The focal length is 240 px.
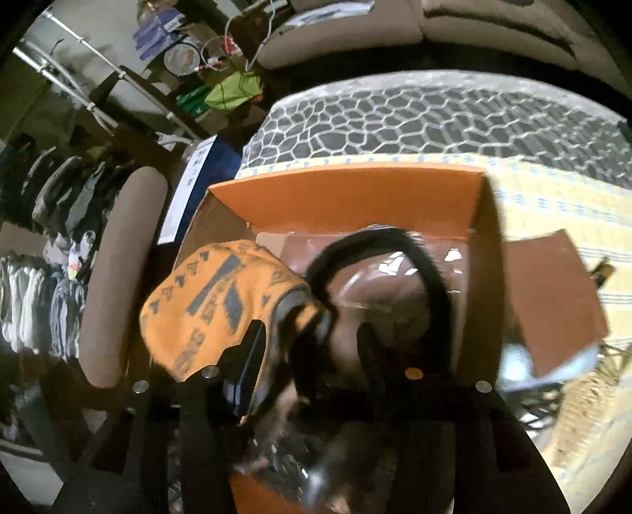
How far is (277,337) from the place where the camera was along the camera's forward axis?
155 mm

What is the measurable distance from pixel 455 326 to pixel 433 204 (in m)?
0.097

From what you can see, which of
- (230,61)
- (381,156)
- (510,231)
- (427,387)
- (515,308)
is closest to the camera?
(427,387)

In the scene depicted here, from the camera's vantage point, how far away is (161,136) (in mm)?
925

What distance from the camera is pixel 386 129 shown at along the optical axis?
26.7cm

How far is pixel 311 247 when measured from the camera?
25.0 centimetres

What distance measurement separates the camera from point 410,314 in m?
0.188

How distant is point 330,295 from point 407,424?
0.170 m

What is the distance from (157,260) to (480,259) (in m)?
0.758

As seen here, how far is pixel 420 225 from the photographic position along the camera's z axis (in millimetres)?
180

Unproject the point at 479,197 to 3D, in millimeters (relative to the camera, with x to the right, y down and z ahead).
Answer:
(110, -42, 127)

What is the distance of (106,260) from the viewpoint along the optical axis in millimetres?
511

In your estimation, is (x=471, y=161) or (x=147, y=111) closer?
(x=471, y=161)

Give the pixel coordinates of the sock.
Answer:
[221, 308]

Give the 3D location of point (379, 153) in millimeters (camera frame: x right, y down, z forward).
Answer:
(80, -129, 258)

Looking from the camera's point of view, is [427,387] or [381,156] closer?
[427,387]

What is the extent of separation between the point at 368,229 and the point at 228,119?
50.92 inches

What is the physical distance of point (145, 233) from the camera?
1.967 feet
